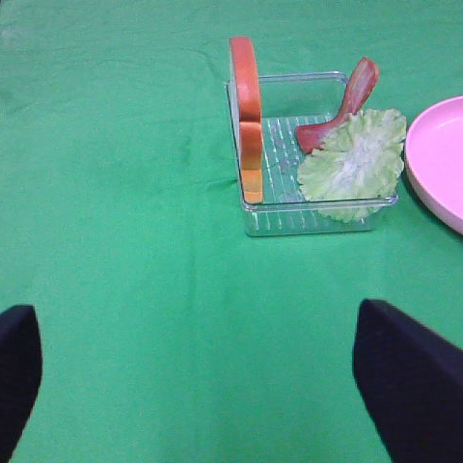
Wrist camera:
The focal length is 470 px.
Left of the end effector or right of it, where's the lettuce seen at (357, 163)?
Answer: right
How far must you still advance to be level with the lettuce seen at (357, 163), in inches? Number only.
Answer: 13.4
